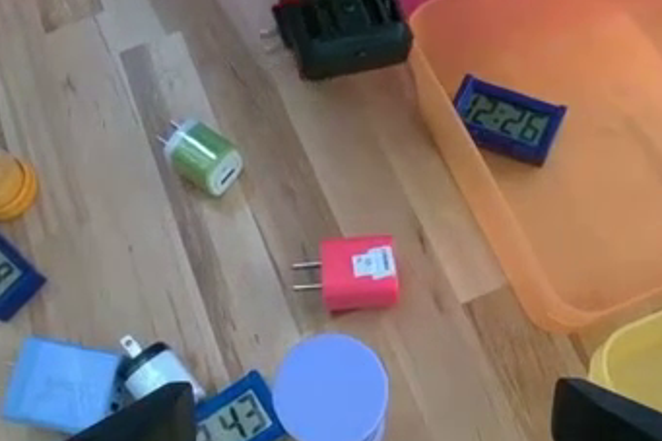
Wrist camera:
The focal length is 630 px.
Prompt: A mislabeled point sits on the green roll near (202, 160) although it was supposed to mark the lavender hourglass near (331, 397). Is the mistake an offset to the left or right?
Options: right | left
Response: left

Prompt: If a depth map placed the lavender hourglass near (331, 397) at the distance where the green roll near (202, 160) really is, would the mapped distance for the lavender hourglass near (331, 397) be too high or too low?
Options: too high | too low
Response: too high

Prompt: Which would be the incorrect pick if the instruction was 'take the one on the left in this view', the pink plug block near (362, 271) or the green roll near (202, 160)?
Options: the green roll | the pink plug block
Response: the pink plug block

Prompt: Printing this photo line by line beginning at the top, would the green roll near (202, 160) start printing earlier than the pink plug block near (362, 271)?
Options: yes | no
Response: yes

